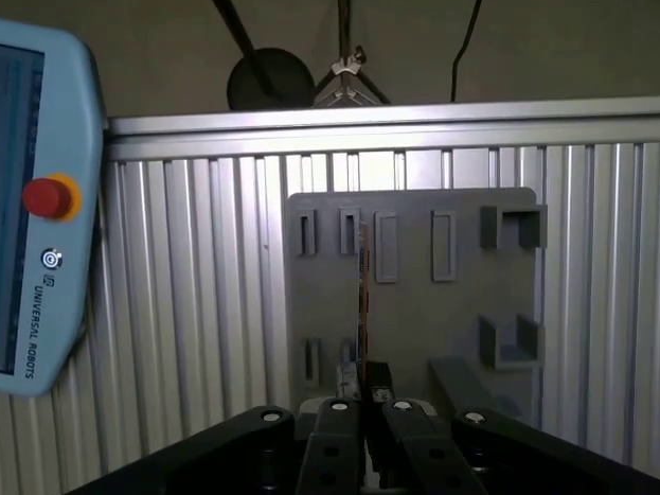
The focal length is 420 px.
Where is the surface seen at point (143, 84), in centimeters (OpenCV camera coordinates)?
(-54.5, -47.6, 121.3)

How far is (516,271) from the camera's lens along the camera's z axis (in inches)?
13.81

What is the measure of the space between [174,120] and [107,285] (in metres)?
0.156

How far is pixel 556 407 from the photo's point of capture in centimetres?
36.7

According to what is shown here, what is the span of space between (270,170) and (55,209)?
0.538ft

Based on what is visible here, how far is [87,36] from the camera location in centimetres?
120.9

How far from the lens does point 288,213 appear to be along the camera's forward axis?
0.351 meters

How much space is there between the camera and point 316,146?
35.2 cm

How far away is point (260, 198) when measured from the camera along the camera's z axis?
1.179 feet

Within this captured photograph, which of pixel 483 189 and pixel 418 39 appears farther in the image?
pixel 418 39

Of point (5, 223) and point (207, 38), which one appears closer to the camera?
point (5, 223)

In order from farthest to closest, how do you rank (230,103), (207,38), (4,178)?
(207,38) > (230,103) > (4,178)

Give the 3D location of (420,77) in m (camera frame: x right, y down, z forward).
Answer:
(0.253, -0.476, 1.173)

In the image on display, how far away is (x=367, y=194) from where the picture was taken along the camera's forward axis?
1.138 ft

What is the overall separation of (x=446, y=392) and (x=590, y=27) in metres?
1.297

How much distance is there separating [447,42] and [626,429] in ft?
3.561

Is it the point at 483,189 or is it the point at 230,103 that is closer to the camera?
the point at 483,189

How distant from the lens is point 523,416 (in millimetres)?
362

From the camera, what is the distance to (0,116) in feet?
1.046

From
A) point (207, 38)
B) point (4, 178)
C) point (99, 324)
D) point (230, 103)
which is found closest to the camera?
point (4, 178)

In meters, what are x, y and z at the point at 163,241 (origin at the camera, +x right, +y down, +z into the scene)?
(-0.144, -0.006, 0.362)

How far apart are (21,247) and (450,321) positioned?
0.356 meters

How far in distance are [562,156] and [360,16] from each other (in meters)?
1.001
